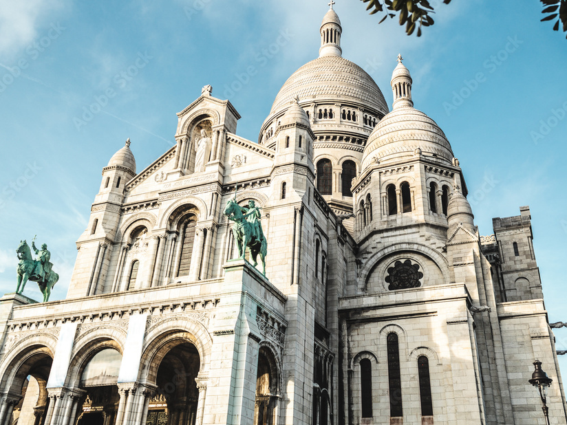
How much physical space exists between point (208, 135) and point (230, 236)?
775cm

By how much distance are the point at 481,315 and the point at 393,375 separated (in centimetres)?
605

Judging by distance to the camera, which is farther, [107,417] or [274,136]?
[274,136]

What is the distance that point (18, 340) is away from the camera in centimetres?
2496

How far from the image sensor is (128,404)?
68.2ft

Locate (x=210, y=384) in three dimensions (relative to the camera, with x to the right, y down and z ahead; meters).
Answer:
(-2.59, 6.16, 19.25)

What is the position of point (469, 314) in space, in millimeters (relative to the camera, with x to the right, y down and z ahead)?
(9043, 4961, 25870)

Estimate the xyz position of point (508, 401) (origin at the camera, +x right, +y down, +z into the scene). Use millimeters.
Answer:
(11046, 9283, 26192)

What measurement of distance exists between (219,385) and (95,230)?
52.9 ft

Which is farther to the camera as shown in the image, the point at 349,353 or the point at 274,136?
the point at 274,136

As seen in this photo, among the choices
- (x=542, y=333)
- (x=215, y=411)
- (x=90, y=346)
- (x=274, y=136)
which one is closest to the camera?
(x=215, y=411)

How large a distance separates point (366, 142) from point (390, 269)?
49.0ft

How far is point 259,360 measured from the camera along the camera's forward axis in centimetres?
2204

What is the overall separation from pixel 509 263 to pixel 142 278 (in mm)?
23744

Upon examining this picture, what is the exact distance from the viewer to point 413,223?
33.4m

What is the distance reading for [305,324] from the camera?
24.2 metres

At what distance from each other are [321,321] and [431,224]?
402 inches

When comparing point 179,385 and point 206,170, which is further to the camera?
point 206,170

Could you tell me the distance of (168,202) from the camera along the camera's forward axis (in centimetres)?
3038

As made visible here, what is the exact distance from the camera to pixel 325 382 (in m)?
26.2

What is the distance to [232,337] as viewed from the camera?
1961cm

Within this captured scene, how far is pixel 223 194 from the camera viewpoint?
1179 inches

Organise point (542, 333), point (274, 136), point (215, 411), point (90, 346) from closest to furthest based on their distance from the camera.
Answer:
point (215, 411) → point (90, 346) → point (542, 333) → point (274, 136)
